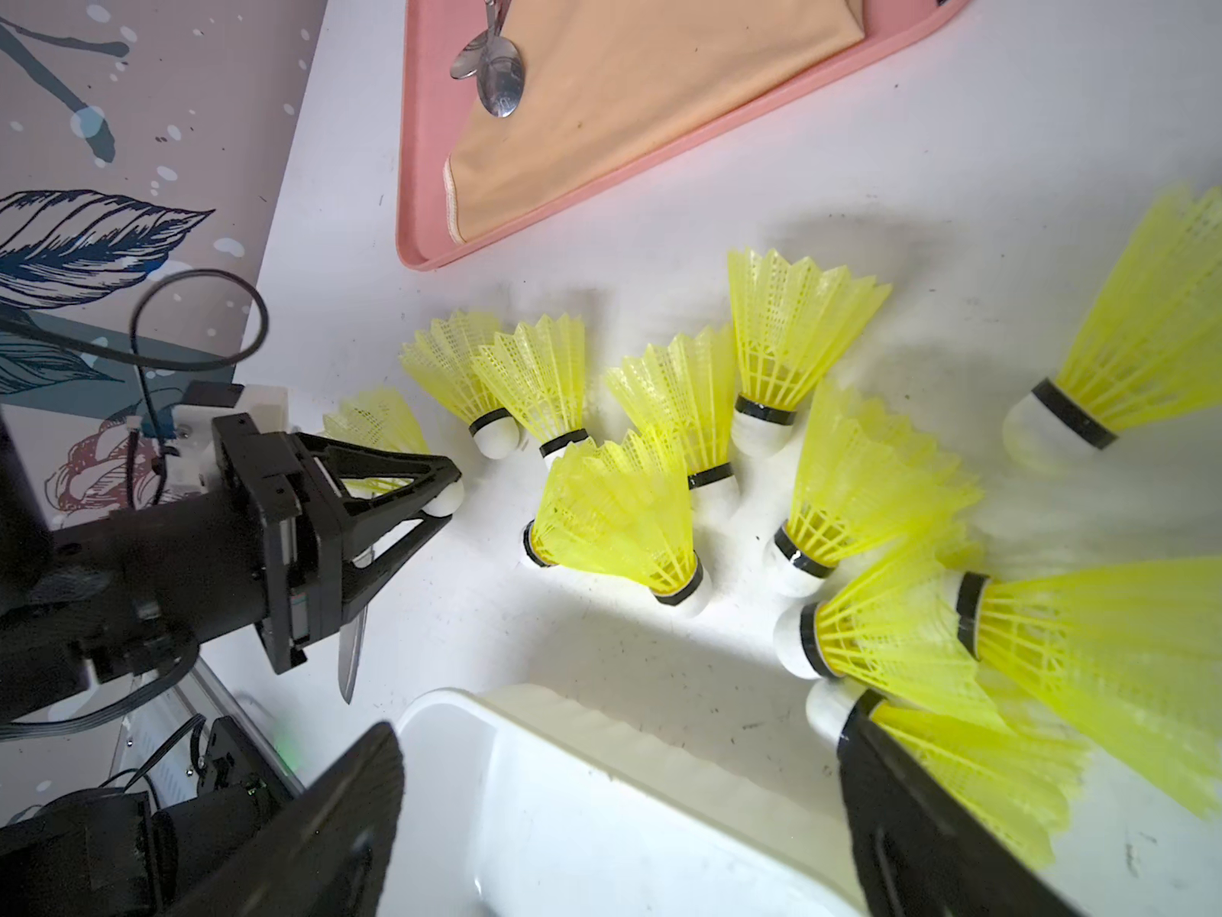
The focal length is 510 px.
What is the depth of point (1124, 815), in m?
0.16
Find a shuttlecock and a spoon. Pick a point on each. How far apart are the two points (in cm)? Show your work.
Shuttlecock: pixel (1219, 316), depth ≈ 14.5 cm
Spoon: pixel (501, 65), depth ≈ 33.8 cm
Offset across the image ≈ 31.8 cm
Depth offset = 33.8 - 14.5 = 19.3 cm
Distance = √(offset across the image² + depth offset²) = √(31.8² + 19.3²) = 37.2 cm
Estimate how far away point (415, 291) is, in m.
0.39
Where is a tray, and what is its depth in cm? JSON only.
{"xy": [440, 100], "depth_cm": 39.0}
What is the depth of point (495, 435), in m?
0.30
